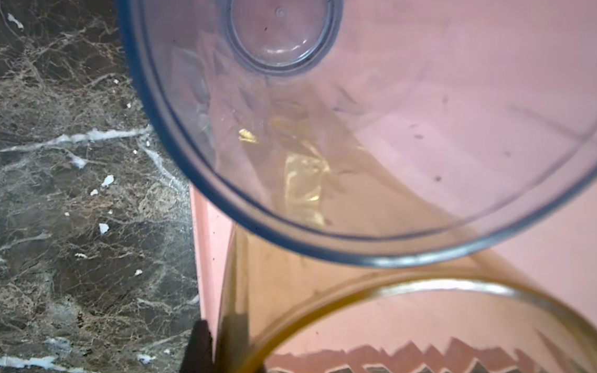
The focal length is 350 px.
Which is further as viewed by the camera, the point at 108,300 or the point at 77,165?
the point at 108,300

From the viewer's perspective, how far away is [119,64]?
0.561 ft

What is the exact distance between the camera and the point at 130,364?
9.91 inches

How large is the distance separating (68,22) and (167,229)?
0.126 m

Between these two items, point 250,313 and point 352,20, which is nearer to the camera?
point 250,313

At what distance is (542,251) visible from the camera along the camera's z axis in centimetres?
26.3

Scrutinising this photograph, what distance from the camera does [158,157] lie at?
19.6 cm

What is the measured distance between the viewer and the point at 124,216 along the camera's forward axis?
206 mm

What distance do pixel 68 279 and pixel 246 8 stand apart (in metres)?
0.197

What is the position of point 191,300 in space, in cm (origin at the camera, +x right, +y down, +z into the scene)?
(-7.3, 7.1, 24.0)

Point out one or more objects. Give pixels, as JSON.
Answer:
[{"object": "clear blue-tinted tumbler", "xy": [283, 11]}]

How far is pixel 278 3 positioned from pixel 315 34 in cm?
2.4

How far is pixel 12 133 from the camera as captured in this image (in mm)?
173

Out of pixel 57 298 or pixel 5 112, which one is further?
pixel 57 298

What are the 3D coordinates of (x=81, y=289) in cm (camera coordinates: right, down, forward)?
(-14.5, 6.5, 22.1)

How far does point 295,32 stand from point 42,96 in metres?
0.144

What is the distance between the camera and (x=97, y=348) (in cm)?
24.1

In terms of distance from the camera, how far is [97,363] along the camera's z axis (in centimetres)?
24.7
